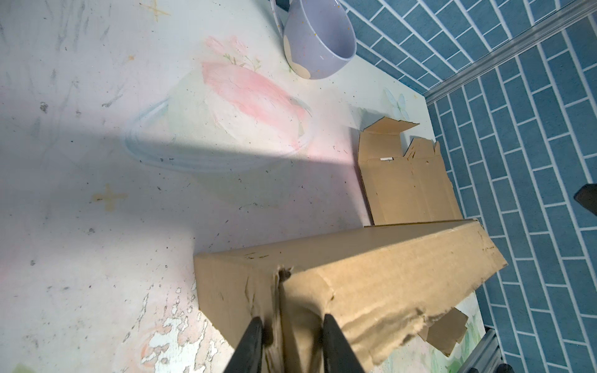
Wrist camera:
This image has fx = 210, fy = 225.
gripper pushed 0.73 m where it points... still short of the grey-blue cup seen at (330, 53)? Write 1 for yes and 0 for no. 0
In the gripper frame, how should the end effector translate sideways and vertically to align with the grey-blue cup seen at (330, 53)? Right: 63 mm, up: 134 mm.
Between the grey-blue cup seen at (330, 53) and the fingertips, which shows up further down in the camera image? The fingertips.
